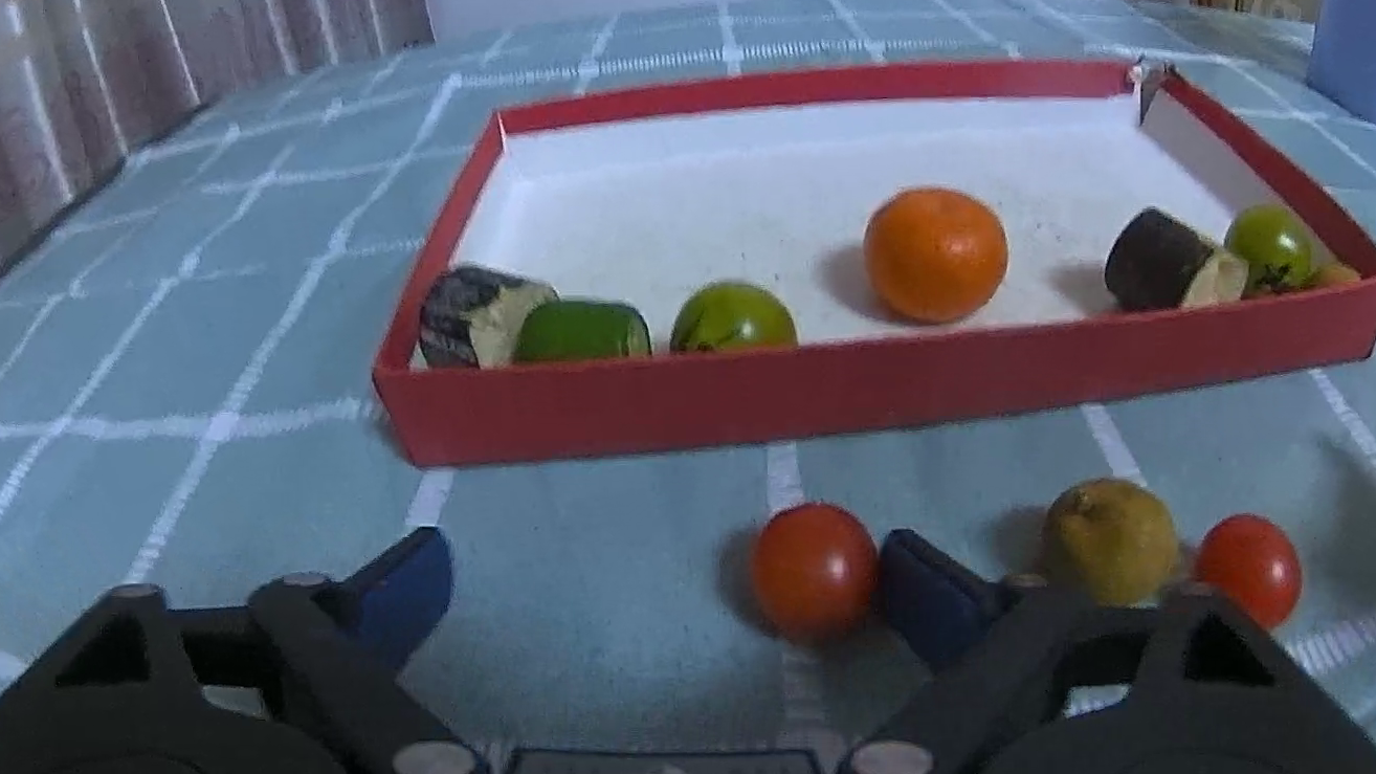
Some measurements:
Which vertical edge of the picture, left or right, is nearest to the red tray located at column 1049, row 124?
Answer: right
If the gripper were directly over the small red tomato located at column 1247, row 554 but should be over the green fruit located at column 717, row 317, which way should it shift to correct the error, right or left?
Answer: left
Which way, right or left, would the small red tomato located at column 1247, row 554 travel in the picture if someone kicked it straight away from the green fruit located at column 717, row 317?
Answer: right
